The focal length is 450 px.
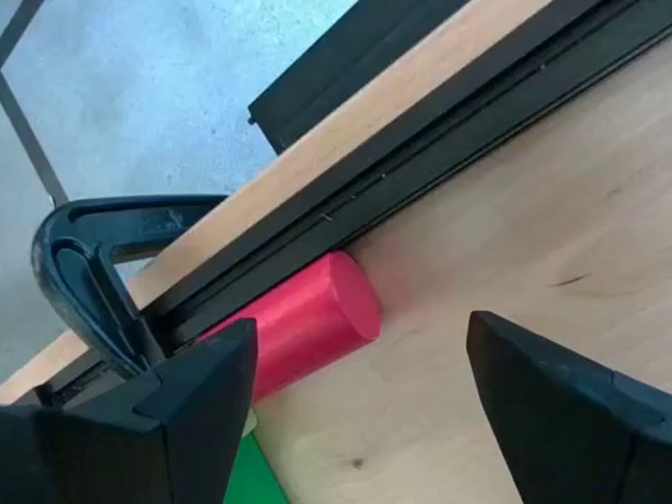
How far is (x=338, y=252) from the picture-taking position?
0.475 feet

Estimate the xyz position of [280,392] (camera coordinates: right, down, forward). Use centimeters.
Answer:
(-2.1, 5.4, 17.3)

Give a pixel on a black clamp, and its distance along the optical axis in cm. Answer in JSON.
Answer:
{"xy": [107, 273], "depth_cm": 16.4}

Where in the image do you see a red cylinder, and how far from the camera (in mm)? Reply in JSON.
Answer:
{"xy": [304, 329], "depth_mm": 135}

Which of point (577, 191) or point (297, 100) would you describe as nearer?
point (577, 191)

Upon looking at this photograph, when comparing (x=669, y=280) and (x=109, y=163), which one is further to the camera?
(x=109, y=163)

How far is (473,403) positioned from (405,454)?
1.23 inches

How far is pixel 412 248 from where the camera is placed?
147mm

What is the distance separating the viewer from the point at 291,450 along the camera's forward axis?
17.5cm

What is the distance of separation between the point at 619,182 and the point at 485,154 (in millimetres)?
35

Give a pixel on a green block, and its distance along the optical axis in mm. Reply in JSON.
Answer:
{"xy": [252, 469], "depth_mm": 170}

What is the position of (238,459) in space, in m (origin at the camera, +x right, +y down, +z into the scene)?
(-0.037, 0.078, 0.167)

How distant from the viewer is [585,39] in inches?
4.46

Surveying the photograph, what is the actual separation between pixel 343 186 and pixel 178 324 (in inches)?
3.14

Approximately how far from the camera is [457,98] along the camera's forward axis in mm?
124

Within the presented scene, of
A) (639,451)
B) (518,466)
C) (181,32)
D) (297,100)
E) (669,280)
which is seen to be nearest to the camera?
(639,451)

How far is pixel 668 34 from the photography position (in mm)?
116

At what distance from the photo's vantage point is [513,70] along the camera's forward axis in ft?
0.397

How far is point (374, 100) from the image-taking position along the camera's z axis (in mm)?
134

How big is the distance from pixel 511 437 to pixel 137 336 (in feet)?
0.417
